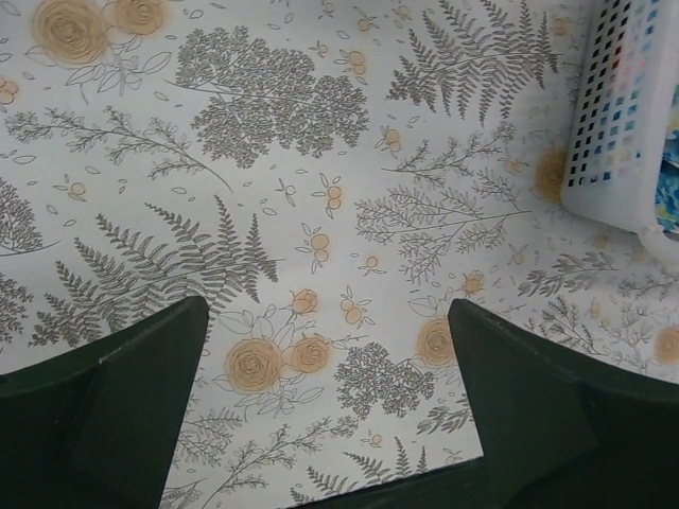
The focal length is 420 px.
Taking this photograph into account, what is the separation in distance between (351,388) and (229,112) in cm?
21.5

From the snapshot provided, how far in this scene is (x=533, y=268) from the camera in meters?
0.35

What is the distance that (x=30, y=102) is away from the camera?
0.24m

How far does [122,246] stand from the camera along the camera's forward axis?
0.859 ft

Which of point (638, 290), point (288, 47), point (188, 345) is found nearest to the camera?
point (188, 345)

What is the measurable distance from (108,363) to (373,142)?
9.95 inches

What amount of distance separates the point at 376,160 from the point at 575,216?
193mm

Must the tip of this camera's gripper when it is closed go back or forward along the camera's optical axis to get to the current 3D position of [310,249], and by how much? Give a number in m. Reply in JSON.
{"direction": "forward", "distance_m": 0.147}

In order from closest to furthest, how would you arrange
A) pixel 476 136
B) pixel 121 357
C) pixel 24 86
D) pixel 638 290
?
pixel 121 357
pixel 24 86
pixel 476 136
pixel 638 290

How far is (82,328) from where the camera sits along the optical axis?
259mm

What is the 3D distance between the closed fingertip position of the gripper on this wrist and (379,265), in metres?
0.17

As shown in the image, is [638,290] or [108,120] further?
[638,290]

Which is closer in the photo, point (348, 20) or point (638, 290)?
point (348, 20)

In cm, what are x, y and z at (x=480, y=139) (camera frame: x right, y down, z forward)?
(11.8, -9.4, 32.7)

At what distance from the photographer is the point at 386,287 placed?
316 millimetres

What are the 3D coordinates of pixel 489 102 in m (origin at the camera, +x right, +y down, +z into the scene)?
(0.125, -0.123, 0.326)

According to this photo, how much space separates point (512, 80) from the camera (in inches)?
13.02

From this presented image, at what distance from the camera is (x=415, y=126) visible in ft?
1.02

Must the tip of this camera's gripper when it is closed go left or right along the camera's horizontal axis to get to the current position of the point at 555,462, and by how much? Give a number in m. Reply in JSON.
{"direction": "right", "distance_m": 0.045}

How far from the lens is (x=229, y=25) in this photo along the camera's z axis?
0.878 ft

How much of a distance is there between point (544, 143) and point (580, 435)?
1.079 ft

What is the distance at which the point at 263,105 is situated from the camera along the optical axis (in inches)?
10.95

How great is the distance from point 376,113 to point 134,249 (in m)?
0.19

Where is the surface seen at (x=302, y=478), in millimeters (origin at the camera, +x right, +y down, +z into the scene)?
(-21, 165, 310)

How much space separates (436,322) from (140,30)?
0.946ft

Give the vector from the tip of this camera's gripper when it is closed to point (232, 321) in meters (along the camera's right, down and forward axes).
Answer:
(-0.066, 0.025, 0.136)

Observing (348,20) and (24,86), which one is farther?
(348,20)
